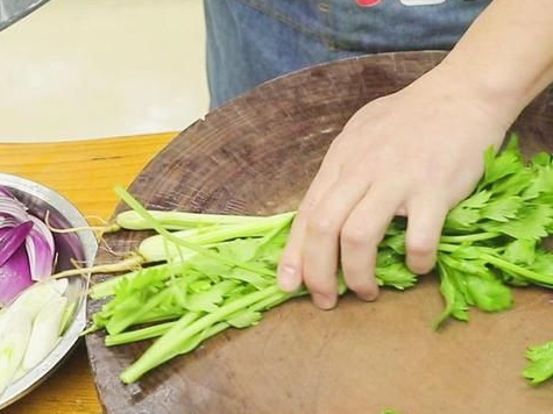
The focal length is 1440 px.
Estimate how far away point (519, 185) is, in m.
0.81
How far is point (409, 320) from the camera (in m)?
0.80
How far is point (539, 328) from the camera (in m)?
0.79
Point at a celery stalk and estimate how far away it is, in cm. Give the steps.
Location: (183, 219)
Edge pixels: (115, 219), (292, 216)
Apparent size = √((292 − 115)² + (219 − 216)²) = 177 px
True size ≈ 10.4 cm
Depth = focal length × true size ÷ apparent size = 1440 × 10.4 ÷ 177 = 84.6 cm
